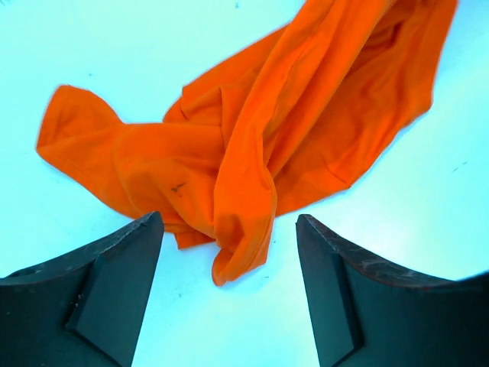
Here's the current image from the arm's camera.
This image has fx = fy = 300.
Prompt: Determine whether the orange t-shirt @ [283, 125] is within 70 millimeters of the end-effector fingertips.
Response: Nope.

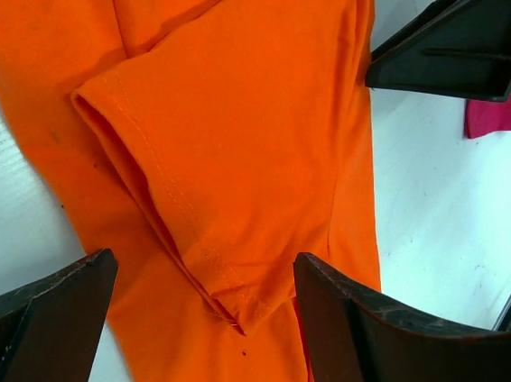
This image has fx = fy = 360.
Prompt: Determine whether the orange cloth @ [197, 131] is within 30 millimeters of the end-effector fingertips.
Response: Nope.

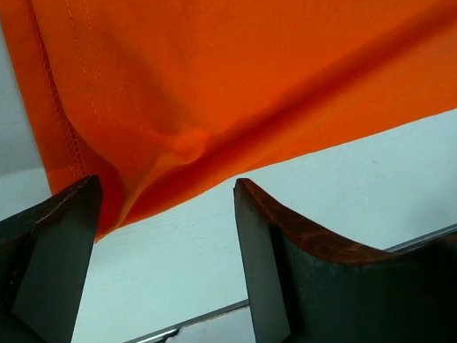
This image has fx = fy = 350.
Prompt: Determine whether the orange cloth @ [183, 61] is within 30 millimeters of the end-effector fingertips.
Response: Nope.

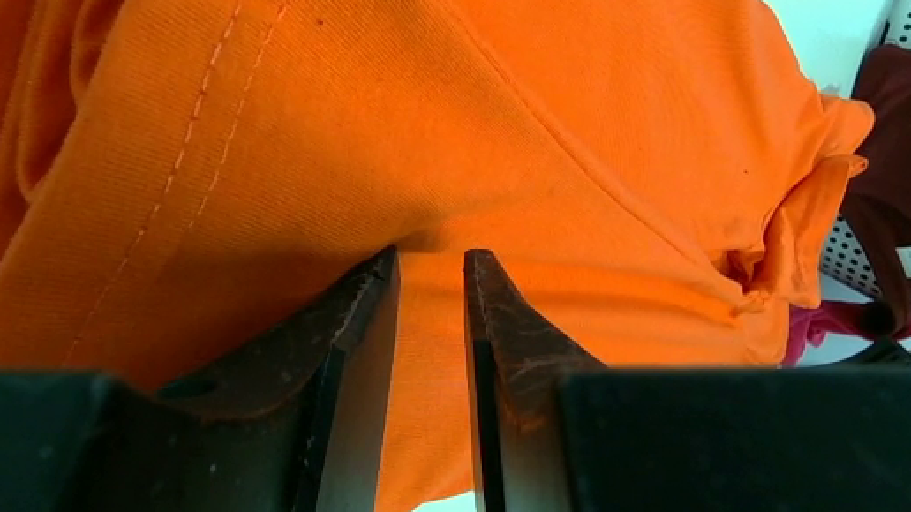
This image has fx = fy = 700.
Prompt: Determine whether the orange cloth @ [320, 9] is within 100 millimeters of the end-effector fingertips.
Response: Yep.

